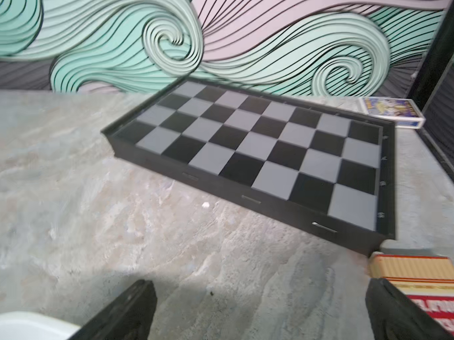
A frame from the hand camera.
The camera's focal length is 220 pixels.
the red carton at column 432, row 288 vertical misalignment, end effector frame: 7.7 centimeters down
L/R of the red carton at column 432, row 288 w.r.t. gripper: right
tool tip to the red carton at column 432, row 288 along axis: 5.8 centimeters
